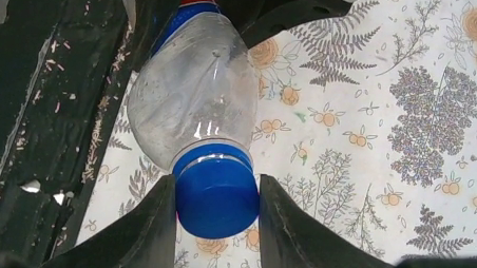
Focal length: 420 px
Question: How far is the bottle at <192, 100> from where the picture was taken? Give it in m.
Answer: It's about 0.168m away.

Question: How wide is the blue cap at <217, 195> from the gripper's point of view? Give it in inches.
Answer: 1.0in

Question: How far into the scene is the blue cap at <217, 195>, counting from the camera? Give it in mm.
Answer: That's 137mm.

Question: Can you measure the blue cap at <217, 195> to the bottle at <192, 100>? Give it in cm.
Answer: ~4.7cm

